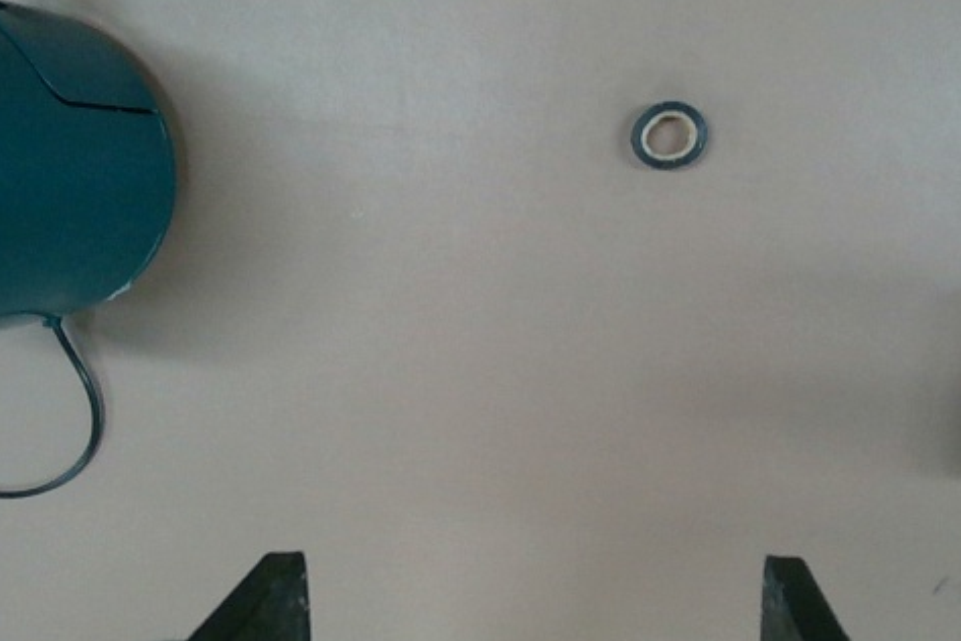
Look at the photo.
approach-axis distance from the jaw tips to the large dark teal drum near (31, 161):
0.30 meters
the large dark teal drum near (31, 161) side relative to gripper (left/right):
left
